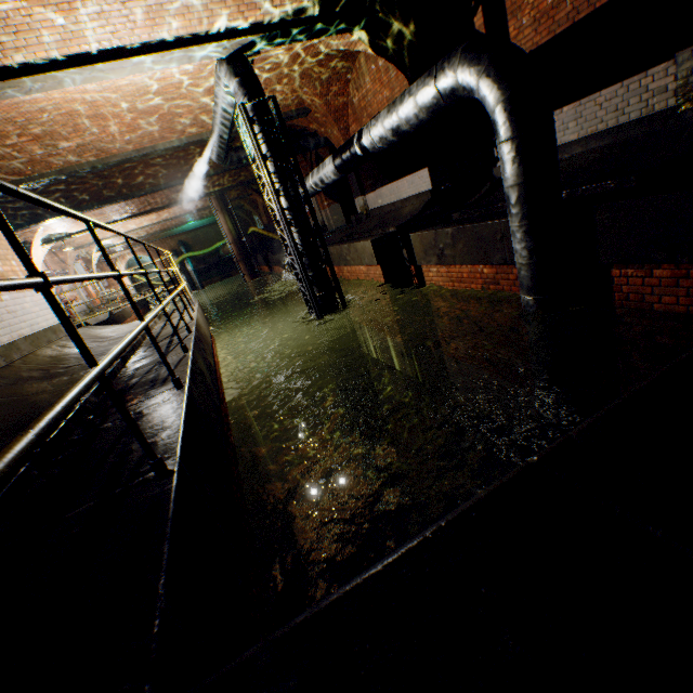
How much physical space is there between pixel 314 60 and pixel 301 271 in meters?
6.21

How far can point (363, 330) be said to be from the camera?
506 inches

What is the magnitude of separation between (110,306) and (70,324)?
2994cm

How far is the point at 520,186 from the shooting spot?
13.9 ft

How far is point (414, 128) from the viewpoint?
18.7 ft

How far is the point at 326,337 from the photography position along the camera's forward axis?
8344 mm

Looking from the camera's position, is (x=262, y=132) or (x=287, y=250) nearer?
(x=262, y=132)

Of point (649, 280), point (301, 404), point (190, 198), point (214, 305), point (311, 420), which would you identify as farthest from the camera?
point (214, 305)

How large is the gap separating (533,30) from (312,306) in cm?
633

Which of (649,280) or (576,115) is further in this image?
(576,115)

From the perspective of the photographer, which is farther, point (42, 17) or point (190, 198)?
point (190, 198)

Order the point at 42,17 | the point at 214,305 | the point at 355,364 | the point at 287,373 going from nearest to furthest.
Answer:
the point at 42,17, the point at 355,364, the point at 287,373, the point at 214,305

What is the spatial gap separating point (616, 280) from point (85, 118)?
11.2 meters

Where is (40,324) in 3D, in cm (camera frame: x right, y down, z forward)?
(-519, -38, 588)

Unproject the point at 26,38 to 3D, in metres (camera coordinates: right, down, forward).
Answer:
(-4.65, -4.48, 5.04)

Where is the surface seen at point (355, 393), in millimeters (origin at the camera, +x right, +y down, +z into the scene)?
(241, 1235, 9086)

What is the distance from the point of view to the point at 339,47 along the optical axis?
333 inches

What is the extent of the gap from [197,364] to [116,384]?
30.9 inches

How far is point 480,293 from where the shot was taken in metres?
6.17

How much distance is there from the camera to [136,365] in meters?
4.07

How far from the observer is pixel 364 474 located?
8.58 m

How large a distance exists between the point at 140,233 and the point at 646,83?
30.2 meters

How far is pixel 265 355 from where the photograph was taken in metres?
21.2
